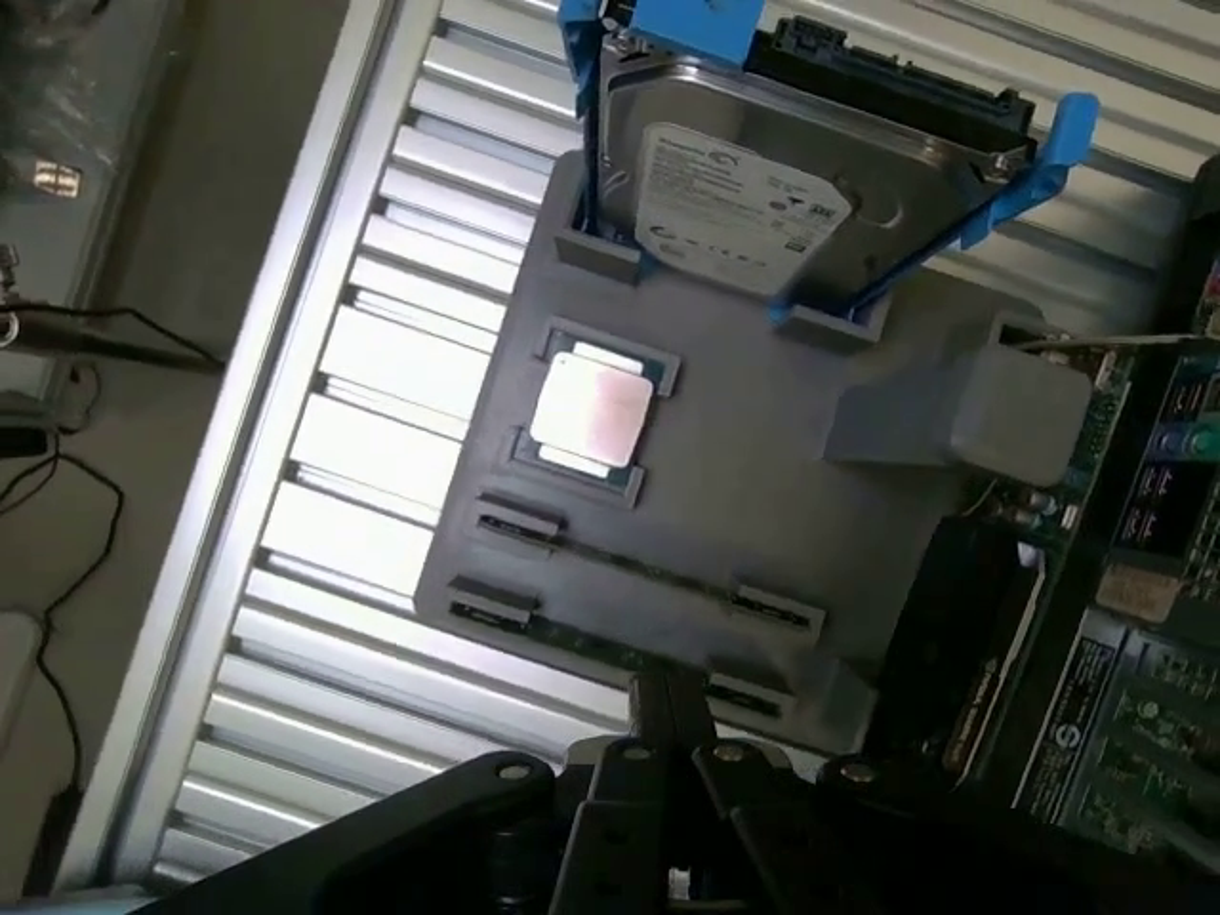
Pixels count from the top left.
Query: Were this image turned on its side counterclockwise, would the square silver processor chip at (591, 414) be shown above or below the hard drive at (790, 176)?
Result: below
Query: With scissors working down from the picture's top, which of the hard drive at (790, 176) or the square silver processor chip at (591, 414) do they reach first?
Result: the hard drive
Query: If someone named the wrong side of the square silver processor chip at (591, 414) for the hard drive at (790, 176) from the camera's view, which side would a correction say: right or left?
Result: right
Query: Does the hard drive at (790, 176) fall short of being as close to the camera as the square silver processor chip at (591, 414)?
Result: no
